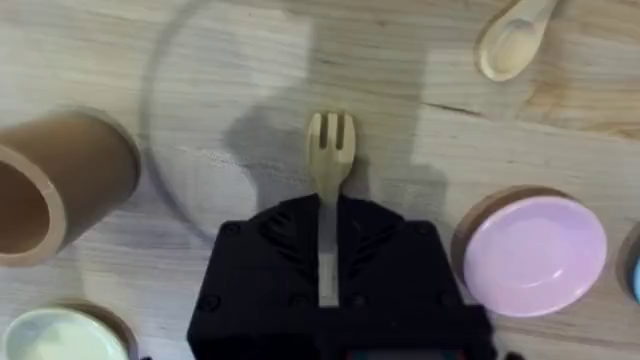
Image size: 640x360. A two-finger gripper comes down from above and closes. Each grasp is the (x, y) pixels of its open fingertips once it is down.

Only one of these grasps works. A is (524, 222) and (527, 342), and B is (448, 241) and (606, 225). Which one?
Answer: B

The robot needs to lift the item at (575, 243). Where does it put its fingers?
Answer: [[464, 295], [592, 202]]

